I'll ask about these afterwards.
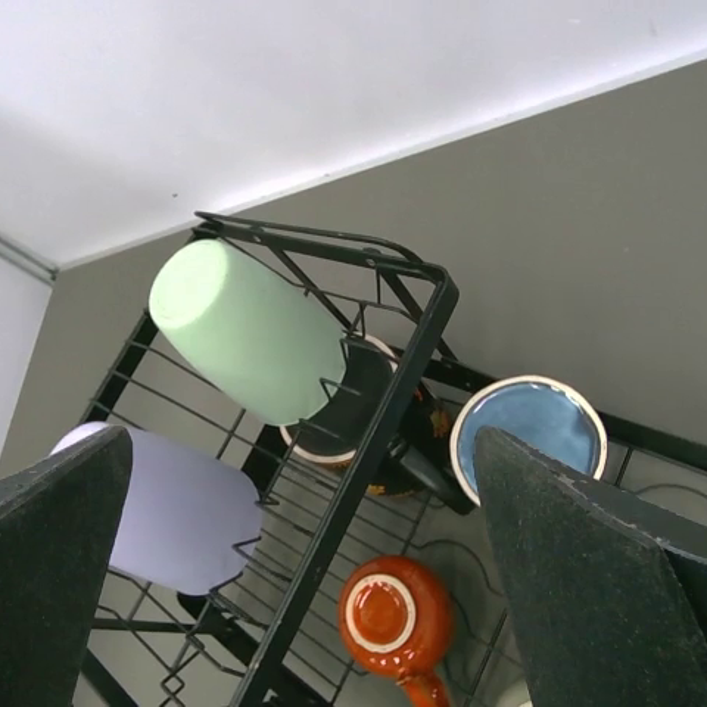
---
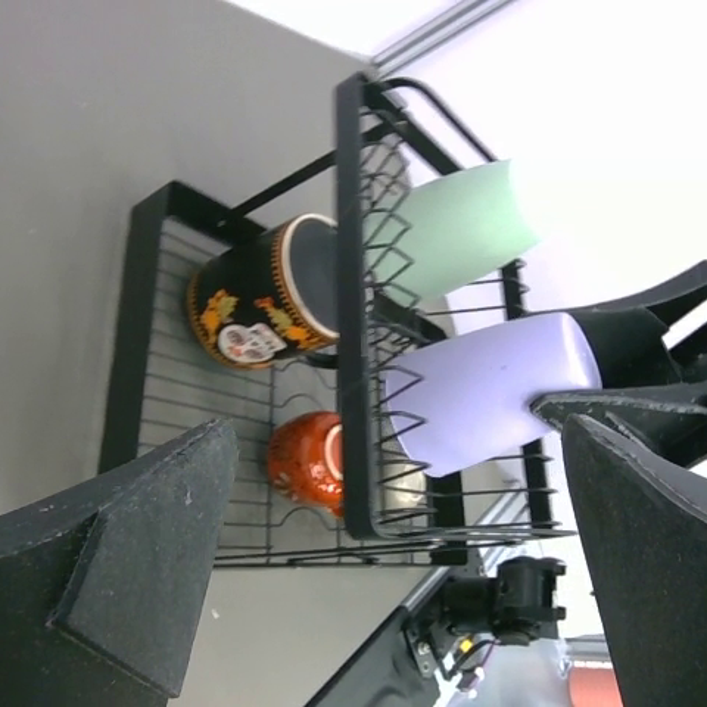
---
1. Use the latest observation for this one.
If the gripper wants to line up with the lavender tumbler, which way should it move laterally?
right
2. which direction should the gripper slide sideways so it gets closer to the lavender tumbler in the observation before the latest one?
left
